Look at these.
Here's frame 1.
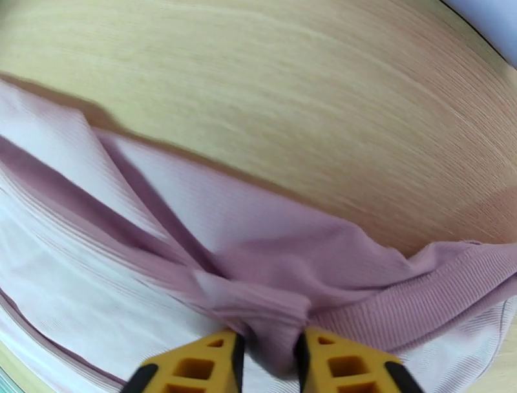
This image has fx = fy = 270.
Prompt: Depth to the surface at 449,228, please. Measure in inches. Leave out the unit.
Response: 4.3

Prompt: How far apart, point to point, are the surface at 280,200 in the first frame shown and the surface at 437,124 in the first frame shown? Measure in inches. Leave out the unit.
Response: 3.2

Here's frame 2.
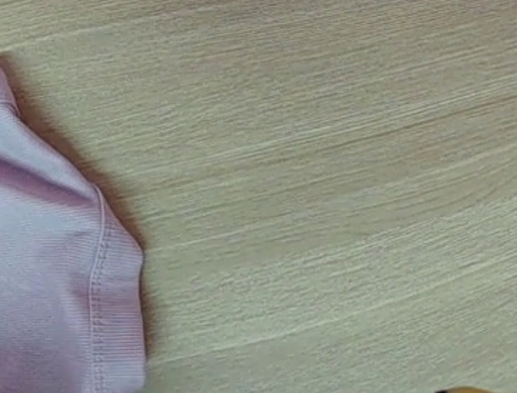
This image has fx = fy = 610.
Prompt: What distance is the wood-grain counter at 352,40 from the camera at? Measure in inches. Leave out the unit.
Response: 11.7

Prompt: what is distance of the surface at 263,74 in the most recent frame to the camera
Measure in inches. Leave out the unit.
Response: 11.7

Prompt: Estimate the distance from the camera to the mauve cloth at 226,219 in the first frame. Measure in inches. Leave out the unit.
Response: 3.9

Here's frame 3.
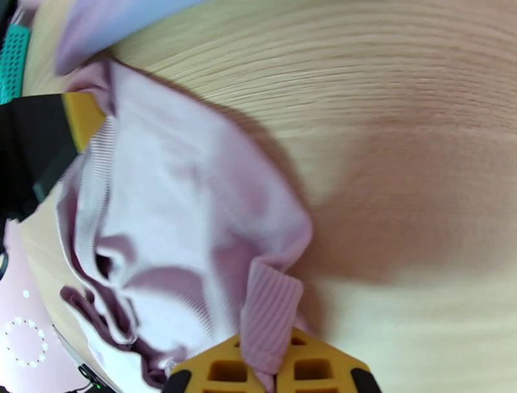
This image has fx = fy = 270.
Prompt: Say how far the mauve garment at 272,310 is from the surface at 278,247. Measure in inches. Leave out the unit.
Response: 1.7

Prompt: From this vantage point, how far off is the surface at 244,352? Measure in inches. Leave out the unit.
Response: 2.5

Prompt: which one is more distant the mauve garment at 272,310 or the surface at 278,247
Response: surface at 278,247

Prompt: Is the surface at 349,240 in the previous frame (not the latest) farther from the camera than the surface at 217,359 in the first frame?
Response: yes

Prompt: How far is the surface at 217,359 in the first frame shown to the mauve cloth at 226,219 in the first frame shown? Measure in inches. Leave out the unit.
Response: 2.0

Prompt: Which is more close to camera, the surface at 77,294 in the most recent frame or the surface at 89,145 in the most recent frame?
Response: surface at 89,145 in the most recent frame

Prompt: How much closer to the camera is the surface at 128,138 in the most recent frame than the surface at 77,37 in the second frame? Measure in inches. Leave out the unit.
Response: 6.6

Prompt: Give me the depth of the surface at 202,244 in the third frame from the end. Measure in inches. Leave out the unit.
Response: 3.9

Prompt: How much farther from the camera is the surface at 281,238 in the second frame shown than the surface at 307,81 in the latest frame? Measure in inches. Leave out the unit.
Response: 7.9

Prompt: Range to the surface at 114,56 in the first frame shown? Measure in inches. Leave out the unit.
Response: 3.9

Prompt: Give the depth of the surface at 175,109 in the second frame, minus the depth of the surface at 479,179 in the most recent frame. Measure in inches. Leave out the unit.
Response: 8.9

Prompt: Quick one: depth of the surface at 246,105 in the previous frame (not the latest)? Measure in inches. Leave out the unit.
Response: 11.7

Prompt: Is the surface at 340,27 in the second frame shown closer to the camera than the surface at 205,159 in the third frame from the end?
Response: no

